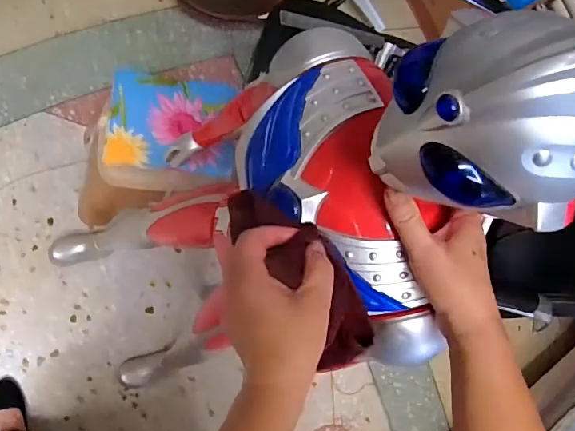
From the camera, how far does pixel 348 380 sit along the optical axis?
121.3 cm

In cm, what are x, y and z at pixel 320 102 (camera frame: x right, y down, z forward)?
(2.6, -8.7, 37.1)

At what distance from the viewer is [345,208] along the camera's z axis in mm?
362

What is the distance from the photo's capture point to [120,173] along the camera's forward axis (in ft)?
2.849

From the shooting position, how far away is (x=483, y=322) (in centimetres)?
30.3

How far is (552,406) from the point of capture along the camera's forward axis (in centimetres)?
115.3

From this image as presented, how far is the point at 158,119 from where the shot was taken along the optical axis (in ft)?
2.945

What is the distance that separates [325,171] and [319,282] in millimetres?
89

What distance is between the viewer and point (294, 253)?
34.2cm

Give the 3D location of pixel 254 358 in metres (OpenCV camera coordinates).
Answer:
(-0.021, 0.090, 0.302)

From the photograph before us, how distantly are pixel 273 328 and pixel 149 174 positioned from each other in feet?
2.088

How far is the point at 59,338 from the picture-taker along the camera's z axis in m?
0.962

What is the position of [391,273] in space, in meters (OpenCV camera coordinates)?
(0.076, 0.041, 0.356)

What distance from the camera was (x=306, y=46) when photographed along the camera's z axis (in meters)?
0.407
